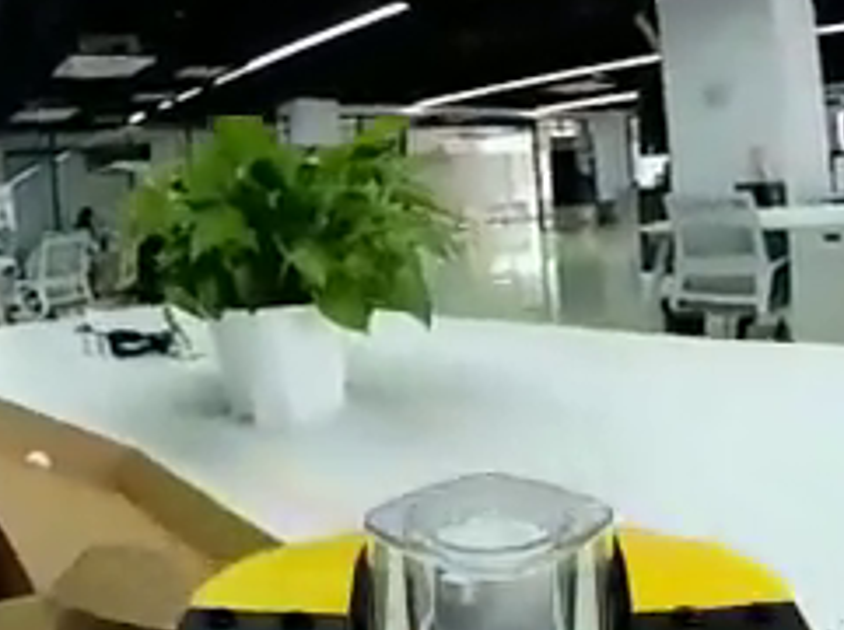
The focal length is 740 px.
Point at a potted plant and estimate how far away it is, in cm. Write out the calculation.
Location: (281, 243)
Opposite edges: (221, 119), (359, 329)
Apparent size = √((359 - 221)² + (329 - 119)²) = 251 px
Physical size ≈ 25.4 cm
Distance = focal length · physical size / apparent size = 740 · 25.4 / 251 = 74.9 cm
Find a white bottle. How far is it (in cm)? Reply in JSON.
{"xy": [481, 561], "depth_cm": 8.8}
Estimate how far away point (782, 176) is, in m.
5.121
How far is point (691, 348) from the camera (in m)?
0.939
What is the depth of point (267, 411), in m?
0.740
